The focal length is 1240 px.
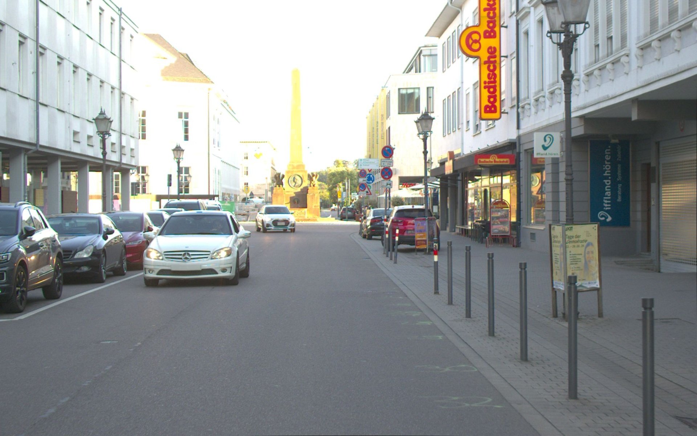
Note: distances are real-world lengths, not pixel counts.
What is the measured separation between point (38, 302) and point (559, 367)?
9893mm

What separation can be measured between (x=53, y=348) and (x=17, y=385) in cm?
265

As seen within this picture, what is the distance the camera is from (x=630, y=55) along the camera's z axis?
28.2 meters

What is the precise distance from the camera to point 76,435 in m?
8.06

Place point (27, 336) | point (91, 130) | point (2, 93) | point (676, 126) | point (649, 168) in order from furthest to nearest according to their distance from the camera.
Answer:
point (91, 130) > point (2, 93) > point (649, 168) > point (676, 126) > point (27, 336)

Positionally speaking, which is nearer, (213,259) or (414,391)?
(414,391)

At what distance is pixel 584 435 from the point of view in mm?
8367

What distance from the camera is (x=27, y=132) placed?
4259 cm

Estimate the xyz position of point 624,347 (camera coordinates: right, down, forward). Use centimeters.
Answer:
(302, 145, 1349)

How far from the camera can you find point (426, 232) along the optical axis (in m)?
40.7

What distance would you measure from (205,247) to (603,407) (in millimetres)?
14237

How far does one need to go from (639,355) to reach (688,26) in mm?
12292

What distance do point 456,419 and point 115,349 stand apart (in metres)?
5.03

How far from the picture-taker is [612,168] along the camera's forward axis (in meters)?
34.7

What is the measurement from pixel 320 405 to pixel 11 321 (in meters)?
7.99

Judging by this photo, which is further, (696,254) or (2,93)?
(2,93)

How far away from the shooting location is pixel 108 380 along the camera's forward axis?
1056 cm

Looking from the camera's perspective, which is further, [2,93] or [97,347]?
[2,93]

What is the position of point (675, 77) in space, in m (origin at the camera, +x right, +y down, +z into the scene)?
(6.33, -2.60, 23.87)

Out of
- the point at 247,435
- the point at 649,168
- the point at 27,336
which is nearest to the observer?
the point at 247,435

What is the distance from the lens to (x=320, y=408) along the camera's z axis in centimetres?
927

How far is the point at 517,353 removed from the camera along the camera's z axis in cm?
1287

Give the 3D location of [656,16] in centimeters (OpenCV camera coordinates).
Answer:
(654, -412, 2622)
